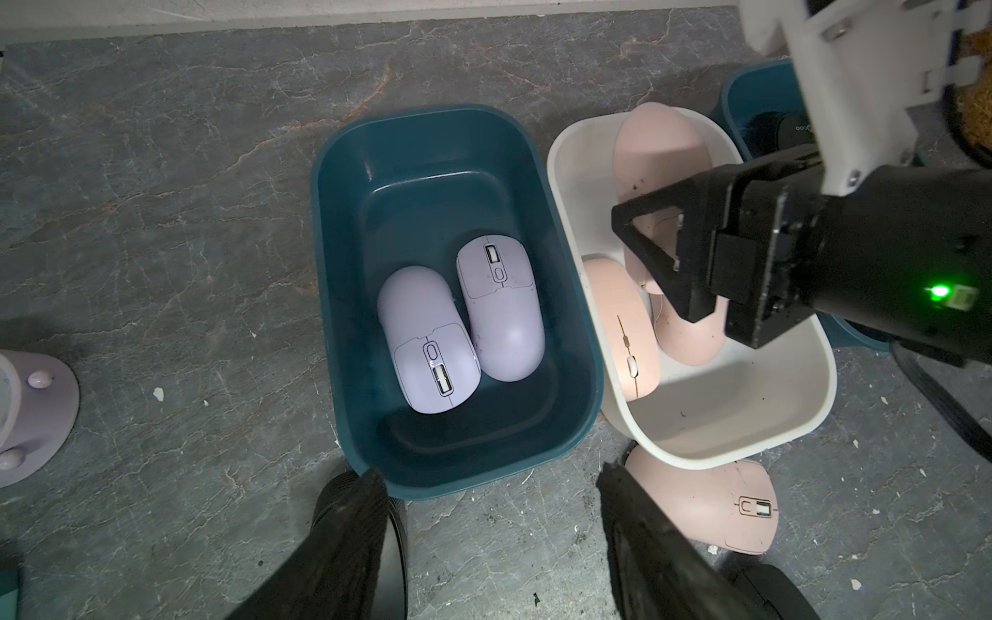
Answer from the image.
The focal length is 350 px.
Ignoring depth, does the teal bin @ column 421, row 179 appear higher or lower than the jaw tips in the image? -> Higher.
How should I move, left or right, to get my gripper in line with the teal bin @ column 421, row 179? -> Left.
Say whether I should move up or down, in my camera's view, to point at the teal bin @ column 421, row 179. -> Up.
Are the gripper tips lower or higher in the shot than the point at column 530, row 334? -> Lower.
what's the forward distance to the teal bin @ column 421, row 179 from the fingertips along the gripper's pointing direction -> Approx. 263 mm.
